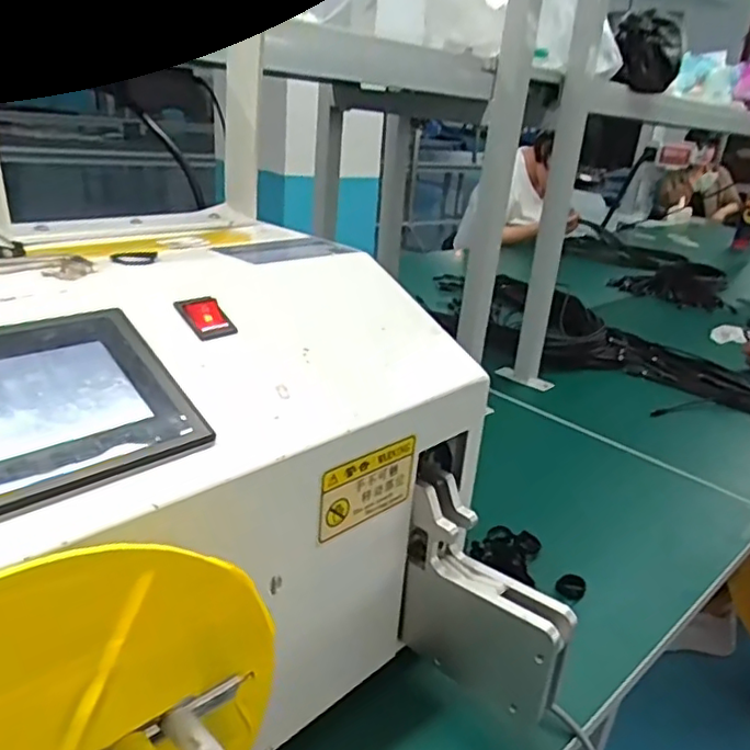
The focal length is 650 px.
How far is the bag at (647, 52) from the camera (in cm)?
107.2
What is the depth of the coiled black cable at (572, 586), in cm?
63.3
